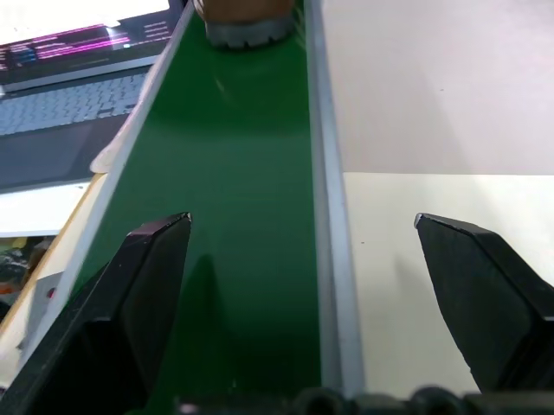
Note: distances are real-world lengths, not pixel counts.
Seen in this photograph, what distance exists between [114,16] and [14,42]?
0.154m

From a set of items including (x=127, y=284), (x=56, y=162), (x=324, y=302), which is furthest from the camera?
(x=56, y=162)

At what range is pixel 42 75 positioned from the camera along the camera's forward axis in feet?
1.551

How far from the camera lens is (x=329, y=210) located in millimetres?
115

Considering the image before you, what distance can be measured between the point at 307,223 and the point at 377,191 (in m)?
0.090

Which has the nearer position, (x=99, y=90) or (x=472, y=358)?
(x=472, y=358)

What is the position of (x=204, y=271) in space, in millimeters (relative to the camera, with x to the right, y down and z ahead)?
(-22, 19, 103)

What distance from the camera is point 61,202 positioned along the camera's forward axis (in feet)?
1.130

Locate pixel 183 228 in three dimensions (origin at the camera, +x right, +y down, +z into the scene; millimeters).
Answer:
(-26, 5, 96)

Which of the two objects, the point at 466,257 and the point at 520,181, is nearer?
the point at 466,257

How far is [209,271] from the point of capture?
0.335 feet

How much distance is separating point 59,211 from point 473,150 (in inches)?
14.28

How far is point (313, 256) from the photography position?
0.315ft

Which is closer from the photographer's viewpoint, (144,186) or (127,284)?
(127,284)

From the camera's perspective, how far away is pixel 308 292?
8.9 centimetres

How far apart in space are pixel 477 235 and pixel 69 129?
471mm

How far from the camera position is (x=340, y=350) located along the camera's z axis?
91 millimetres

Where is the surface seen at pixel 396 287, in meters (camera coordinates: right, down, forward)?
(0.050, 0.033, 0.141)

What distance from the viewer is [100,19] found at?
420mm

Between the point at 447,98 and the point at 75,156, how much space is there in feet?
1.238

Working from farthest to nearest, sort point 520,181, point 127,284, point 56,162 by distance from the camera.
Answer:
point 56,162 → point 520,181 → point 127,284

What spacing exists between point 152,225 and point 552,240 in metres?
0.168

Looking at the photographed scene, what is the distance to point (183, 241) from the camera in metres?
0.094
